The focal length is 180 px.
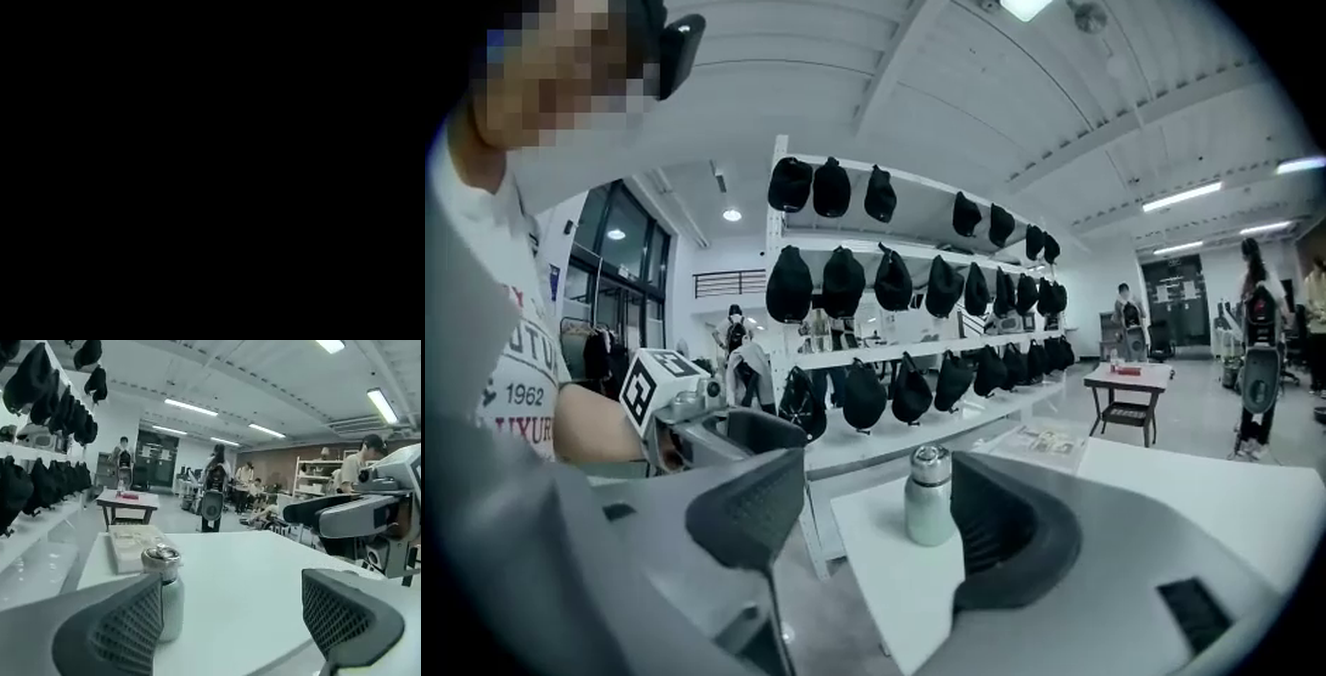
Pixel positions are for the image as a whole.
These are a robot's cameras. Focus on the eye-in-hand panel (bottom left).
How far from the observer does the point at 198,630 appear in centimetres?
28.4

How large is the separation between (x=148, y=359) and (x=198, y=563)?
11.523ft

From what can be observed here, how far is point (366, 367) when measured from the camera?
5.055 feet

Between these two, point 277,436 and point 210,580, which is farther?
point 277,436

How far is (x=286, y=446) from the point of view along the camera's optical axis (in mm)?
4559

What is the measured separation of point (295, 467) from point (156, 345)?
4.07 metres

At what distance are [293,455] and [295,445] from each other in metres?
0.28

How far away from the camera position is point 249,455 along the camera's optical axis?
5293mm

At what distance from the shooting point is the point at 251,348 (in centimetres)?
193.0

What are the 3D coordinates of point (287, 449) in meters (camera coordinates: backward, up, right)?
(-4.543, 1.597, 2.097)

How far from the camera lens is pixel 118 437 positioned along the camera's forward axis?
444.0 centimetres

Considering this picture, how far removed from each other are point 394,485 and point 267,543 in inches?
25.24

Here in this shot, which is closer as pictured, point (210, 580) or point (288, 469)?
point (210, 580)

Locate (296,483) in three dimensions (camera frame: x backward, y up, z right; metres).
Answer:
(-4.330, 0.612, 2.183)

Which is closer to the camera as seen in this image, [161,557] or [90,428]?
[161,557]

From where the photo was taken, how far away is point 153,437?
4720 millimetres

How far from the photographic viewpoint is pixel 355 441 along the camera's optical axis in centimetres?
343.6
